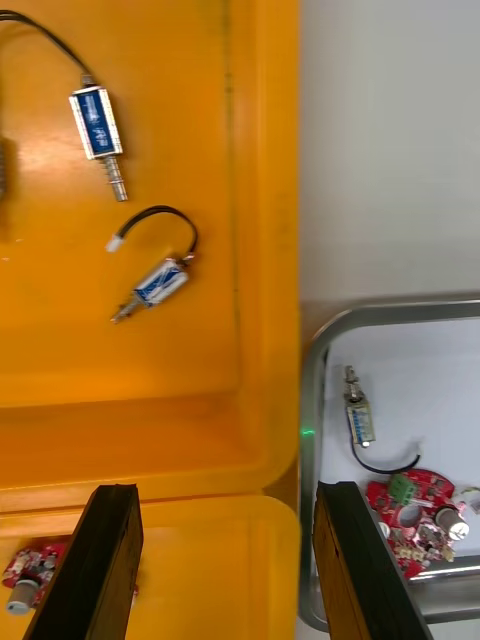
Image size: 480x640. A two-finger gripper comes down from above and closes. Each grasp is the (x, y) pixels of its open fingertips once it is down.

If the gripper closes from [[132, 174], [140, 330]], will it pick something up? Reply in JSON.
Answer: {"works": true}

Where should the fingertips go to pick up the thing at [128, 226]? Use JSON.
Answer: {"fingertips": [[140, 329], [164, 172]]}

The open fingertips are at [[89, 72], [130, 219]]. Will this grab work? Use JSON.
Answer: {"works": false, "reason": "blocked"}

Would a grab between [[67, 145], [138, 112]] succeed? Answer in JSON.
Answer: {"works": true}

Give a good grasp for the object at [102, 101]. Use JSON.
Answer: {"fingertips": [[70, 158], [146, 142]]}

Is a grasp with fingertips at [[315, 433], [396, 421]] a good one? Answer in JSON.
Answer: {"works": true}

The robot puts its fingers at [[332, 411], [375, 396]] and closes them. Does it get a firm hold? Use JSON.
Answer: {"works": true}

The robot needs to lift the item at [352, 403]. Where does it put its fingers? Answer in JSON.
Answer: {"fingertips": [[326, 409], [379, 399]]}

